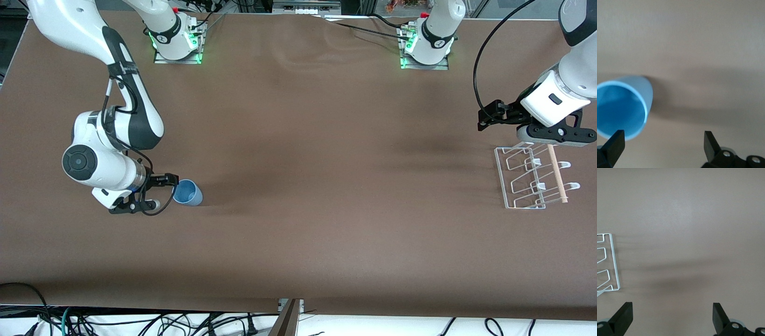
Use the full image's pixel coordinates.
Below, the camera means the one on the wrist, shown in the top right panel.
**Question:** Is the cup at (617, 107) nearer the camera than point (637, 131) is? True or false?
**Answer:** false

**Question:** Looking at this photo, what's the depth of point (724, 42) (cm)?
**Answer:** about 24.7 centimetres

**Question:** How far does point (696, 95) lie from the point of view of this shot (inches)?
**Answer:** about 10.6 inches

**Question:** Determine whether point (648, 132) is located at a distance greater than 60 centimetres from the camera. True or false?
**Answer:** false

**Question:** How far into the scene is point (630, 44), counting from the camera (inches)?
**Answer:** about 9.5 inches

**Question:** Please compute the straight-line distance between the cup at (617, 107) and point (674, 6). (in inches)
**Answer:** about 7.7 inches

